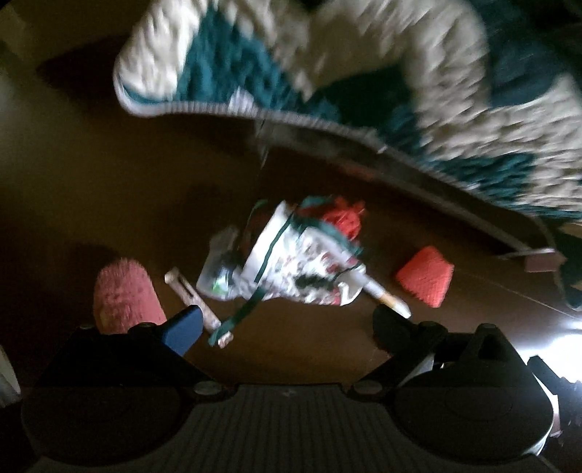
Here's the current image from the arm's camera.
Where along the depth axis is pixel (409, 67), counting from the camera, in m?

0.141 meters

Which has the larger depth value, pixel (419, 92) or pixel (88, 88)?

Pixel (88, 88)

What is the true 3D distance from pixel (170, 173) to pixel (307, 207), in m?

0.247 meters

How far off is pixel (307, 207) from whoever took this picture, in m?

0.399 meters

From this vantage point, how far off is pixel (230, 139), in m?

0.442 meters

